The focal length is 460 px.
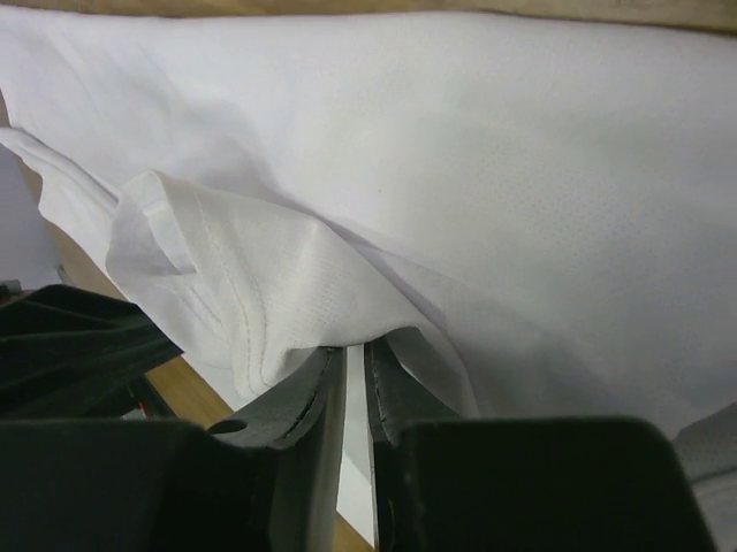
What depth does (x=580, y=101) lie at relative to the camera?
8.2 cm

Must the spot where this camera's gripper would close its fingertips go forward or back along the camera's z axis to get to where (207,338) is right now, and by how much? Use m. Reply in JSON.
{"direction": "forward", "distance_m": 0.053}

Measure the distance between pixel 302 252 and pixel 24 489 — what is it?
0.114 m

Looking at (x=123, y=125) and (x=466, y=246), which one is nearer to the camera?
(x=466, y=246)

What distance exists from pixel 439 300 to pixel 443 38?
65mm

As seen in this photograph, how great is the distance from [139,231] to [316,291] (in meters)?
0.106

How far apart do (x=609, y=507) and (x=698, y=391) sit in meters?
0.076

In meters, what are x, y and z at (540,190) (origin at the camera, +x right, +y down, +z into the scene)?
(0.035, -0.019, 0.095)

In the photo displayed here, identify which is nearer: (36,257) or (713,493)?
(713,493)

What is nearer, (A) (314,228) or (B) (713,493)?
(B) (713,493)

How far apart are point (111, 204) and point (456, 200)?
0.281 metres

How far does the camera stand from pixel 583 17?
77 mm

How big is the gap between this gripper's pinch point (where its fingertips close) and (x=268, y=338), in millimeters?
29

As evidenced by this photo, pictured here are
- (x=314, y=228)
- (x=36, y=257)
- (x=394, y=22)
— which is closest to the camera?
(x=394, y=22)

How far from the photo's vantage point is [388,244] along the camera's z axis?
132mm

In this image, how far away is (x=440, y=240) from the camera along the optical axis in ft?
0.390

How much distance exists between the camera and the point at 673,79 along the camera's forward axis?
0.071m

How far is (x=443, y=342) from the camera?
0.422ft

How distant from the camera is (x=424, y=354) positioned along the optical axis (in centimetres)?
13.4

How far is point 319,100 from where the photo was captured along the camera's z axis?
13.1 centimetres

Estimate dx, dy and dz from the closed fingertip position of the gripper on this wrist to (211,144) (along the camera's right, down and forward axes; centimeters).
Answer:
(-6.0, -7.4, 3.6)

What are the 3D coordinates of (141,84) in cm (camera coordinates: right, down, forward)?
(-10.7, -9.1, 21.1)

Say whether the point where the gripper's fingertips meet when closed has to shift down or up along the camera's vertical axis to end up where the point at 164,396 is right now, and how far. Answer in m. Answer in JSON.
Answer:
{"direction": "down", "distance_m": 0.123}

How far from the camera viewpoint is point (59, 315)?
0.716 ft

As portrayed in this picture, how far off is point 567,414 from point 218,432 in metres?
0.084

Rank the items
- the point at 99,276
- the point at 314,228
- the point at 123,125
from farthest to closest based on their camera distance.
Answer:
the point at 99,276 → the point at 123,125 → the point at 314,228

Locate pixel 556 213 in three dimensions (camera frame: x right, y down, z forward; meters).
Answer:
(0.039, -0.014, 0.094)
